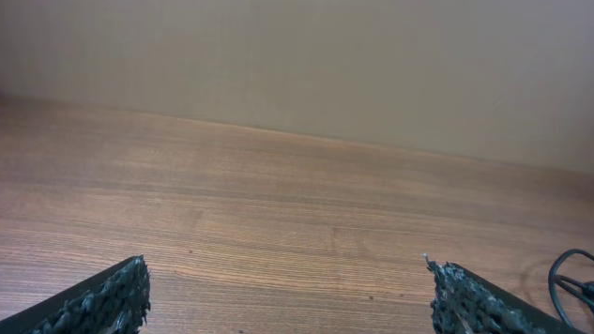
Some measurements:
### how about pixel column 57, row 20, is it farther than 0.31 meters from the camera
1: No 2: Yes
2

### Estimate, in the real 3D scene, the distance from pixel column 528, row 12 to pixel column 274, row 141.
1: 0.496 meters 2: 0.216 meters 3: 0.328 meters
1

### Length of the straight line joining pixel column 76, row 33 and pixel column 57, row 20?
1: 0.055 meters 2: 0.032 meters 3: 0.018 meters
2

